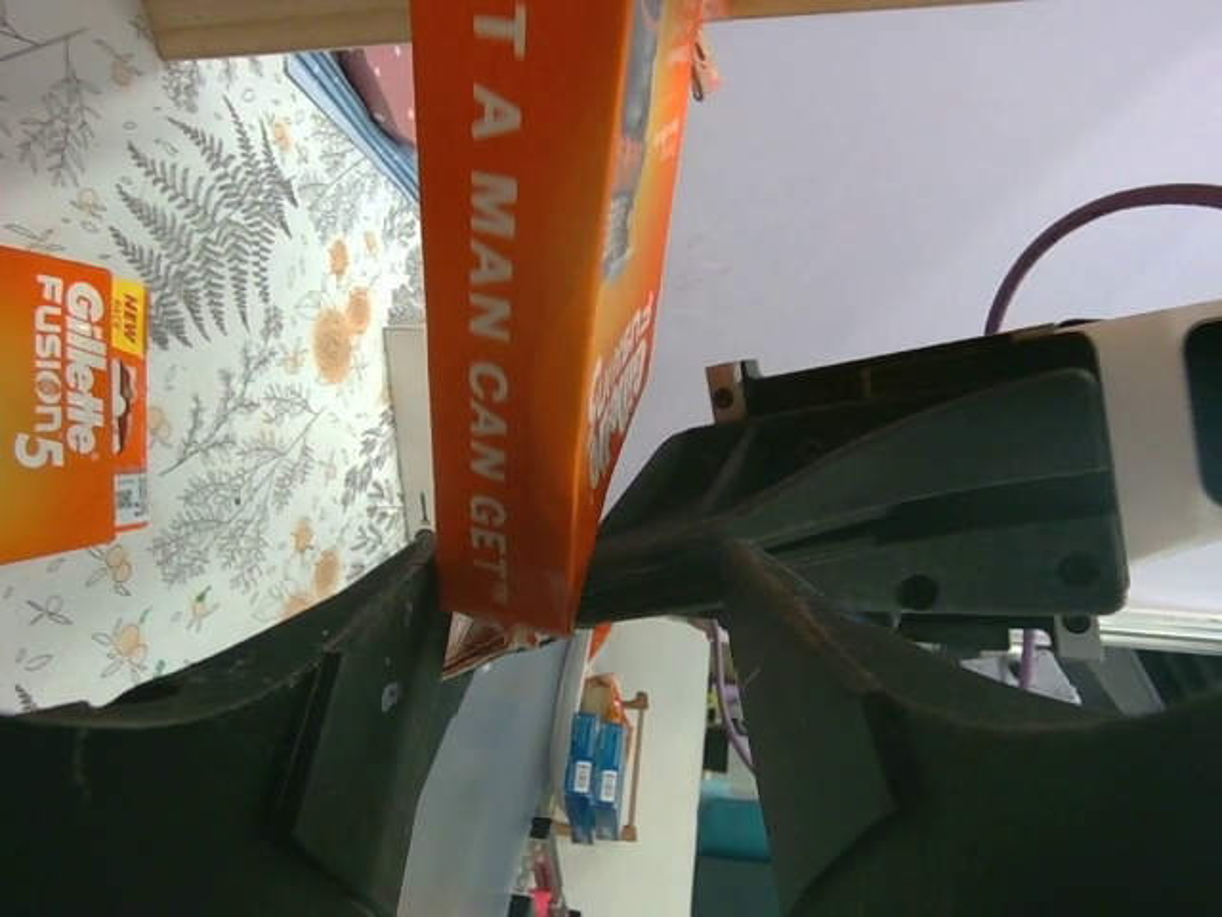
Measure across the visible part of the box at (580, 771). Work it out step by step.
True size ≈ 18.7 cm
Edge pixels: (578, 841), (583, 713)
Size in the image = √((583 - 578)² + (841 - 713)²) = 128 px
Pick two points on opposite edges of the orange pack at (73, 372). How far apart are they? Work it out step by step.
True size ≈ 9.8 cm
Edge pixels: (73, 262), (73, 547)
Size in the image = 547 - 262 = 285 px
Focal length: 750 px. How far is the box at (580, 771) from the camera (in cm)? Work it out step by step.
Distance = focal length × true size / size in the image = 750 × 18.7 / 128 = 109.6 cm
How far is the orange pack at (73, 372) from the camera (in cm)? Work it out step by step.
Distance = focal length × true size / size in the image = 750 × 9.8 / 285 = 25.8 cm
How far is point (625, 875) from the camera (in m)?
2.464
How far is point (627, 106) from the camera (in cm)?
8.7
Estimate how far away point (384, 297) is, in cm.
52.8
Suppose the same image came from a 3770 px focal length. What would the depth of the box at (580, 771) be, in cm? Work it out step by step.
Distance = focal length × true size / size in the image = 3770 × 18.7 / 128 = 550.8 cm
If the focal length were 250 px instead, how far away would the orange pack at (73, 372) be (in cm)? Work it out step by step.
Distance = focal length × true size / size in the image = 250 × 9.8 / 285 = 8.6 cm
